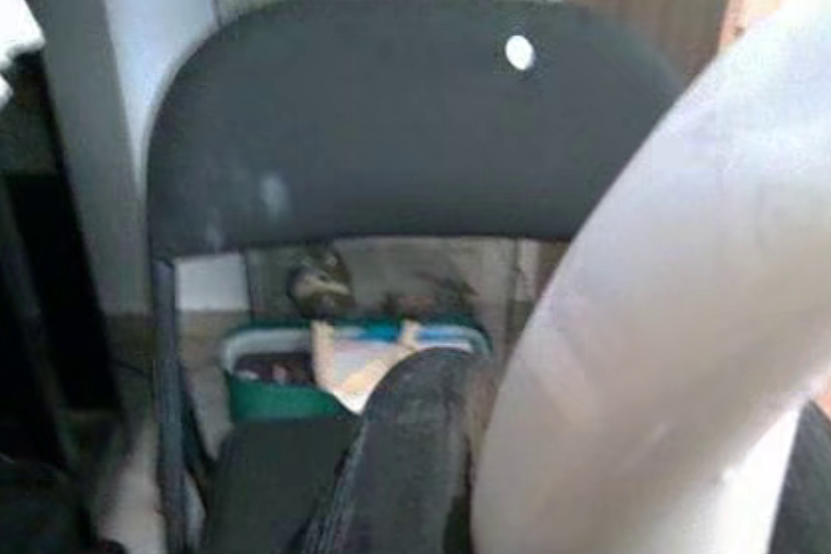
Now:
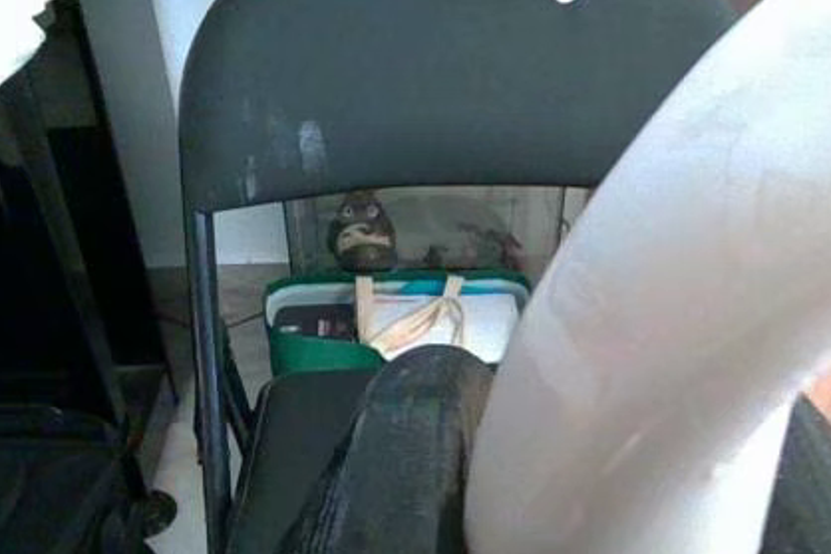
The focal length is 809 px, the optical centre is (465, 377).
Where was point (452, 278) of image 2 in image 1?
[409, 325]
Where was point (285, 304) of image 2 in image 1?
[244, 351]
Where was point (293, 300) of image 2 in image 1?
[252, 347]
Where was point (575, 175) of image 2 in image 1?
[532, 224]
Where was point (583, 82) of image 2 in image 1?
[536, 140]
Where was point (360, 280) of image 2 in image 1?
[319, 327]
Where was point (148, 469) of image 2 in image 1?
[97, 518]
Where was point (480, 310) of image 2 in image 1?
hidden
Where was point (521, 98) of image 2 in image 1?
[478, 154]
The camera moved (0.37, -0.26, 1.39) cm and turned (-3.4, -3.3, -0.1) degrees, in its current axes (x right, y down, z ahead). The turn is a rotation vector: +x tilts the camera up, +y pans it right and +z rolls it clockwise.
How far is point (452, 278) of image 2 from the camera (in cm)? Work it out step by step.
Match in image 1: (409, 325)
Lens distortion: small
Without the rotation = (409, 325) rotated by (3.4, 3.3, 0.1) degrees = (456, 277)
Parallax in x = 456 - 452 = 4 px, too small to triangulate
Estimated depth: about 109.0 cm
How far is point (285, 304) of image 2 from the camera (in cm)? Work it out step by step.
Match in image 1: (244, 351)
Lens distortion: small
Without the rotation = (244, 351) rotated by (3.4, 3.3, 0.1) degrees = (293, 303)
Parallax in x = 293 - 285 = 8 px, too small to triangulate
Estimated depth: about 106.5 cm
